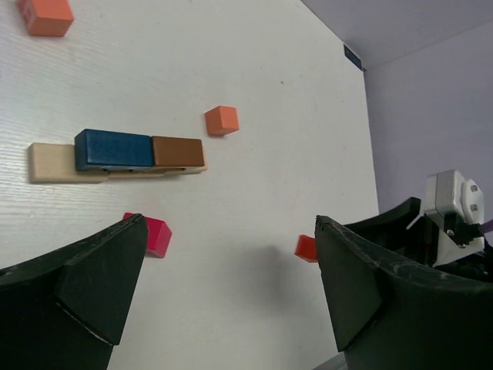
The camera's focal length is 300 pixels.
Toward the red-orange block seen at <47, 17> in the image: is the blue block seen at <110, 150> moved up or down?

up

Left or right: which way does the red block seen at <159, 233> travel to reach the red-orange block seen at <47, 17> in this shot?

left

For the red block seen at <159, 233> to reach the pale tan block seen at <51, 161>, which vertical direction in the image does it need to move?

up

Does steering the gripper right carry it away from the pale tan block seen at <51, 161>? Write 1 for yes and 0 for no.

1

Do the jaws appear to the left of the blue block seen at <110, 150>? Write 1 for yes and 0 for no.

0

